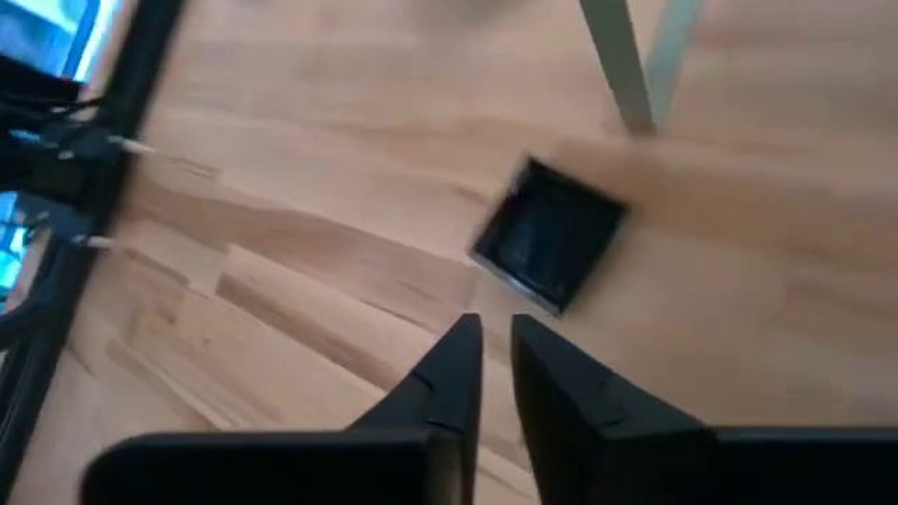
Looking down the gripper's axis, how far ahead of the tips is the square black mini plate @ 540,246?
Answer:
Approx. 12.4 centimeters.
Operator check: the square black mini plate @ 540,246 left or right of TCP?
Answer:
The answer is right.
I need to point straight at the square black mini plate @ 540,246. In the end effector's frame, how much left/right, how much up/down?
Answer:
The gripper should go 3.2 centimeters to the right and 2.3 centimeters down.
